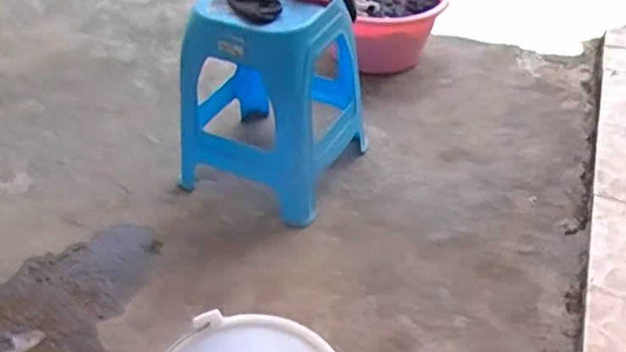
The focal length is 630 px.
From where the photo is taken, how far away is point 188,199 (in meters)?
1.422

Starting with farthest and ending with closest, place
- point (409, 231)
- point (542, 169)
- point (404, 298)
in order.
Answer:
point (542, 169) > point (409, 231) > point (404, 298)

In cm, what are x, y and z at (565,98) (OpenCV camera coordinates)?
(67.4, -20.8, 170.8)

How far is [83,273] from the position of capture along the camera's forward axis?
4.146ft

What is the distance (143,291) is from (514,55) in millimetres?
1275

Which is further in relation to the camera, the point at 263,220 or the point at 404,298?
the point at 263,220

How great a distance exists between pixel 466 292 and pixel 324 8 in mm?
622

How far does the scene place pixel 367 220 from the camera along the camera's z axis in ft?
4.537

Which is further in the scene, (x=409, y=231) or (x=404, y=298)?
(x=409, y=231)

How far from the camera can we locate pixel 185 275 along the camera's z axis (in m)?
1.295

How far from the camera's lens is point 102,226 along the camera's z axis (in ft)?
4.457

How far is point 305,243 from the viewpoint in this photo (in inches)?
52.68

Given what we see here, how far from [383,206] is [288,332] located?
22.02 inches

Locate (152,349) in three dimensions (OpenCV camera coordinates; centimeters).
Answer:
(-30.1, 32.6, 118.3)

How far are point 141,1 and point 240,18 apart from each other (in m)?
1.081

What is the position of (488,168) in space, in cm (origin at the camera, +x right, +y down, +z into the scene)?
(42.4, -1.9, 153.8)

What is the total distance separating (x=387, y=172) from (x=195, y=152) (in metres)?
0.454

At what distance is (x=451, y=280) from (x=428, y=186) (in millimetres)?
293

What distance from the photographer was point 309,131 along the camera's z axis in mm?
1321

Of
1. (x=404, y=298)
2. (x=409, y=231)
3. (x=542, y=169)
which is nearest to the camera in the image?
(x=404, y=298)

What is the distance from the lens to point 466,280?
1268 mm

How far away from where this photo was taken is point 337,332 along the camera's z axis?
3.918 feet

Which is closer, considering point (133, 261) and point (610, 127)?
point (133, 261)
